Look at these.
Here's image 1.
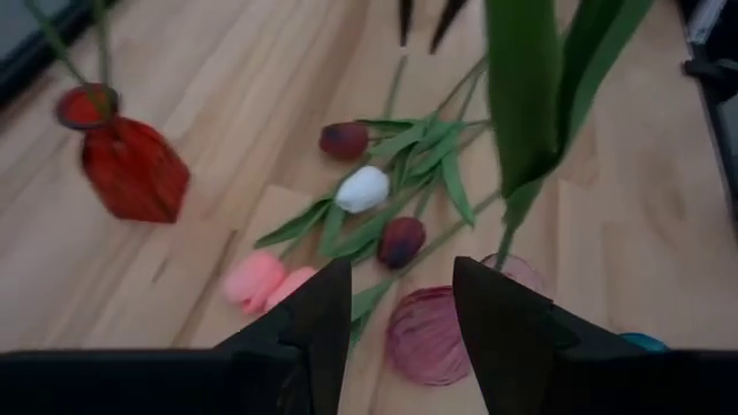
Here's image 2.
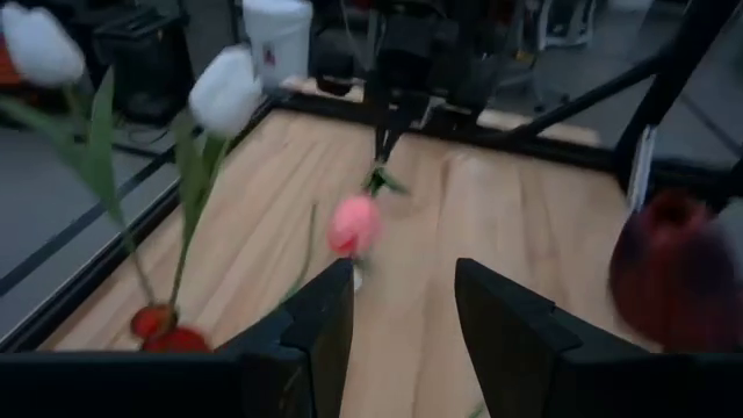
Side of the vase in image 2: right.
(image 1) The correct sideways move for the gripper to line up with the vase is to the left.
